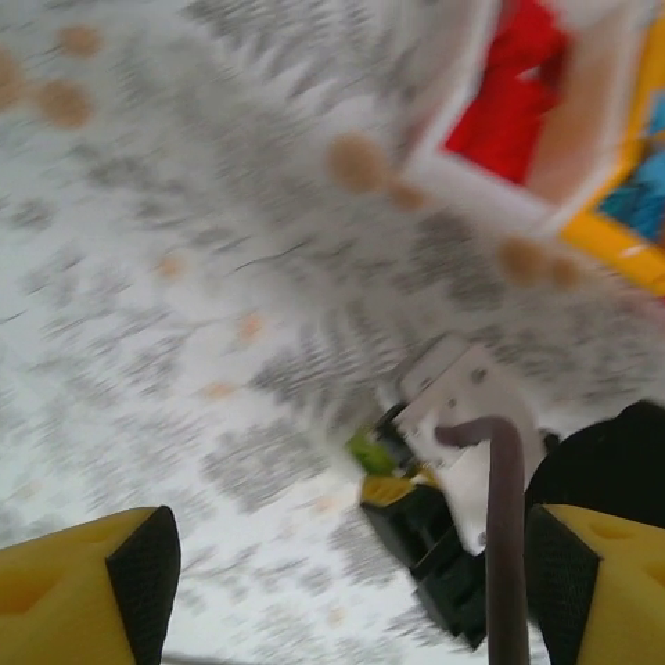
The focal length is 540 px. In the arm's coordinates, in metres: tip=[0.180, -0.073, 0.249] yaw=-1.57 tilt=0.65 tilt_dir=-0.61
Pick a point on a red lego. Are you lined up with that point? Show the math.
Red lego: pixel (498, 130)
Going straight down, the gripper lands at: (188, 420)
Offset right in the picture ≈ 0.188 m
Offset up in the picture ≈ 0.182 m
Picture right, in the arm's axes = (cos(yaw), sin(yaw)) = (cos(-1.57), sin(-1.57)) = (0.001, -1.000)
Picture up, in the arm's axes = (-sin(yaw), cos(yaw)) = (1.000, 0.001)
Move = offset right × picture right + offset up × picture up = 0.188 × (0.001, -1.000) + 0.182 × (1.000, 0.001) = (0.182, -0.188) m
Goal = tip + move = (0.180, -0.073) + (0.182, -0.188) = (0.362, -0.261) m
Length of the move = √(0.182² + (-0.188)²) = 0.262 m
Lined up (within 0.02 m)? 0.262 ≥ 0.02, so no
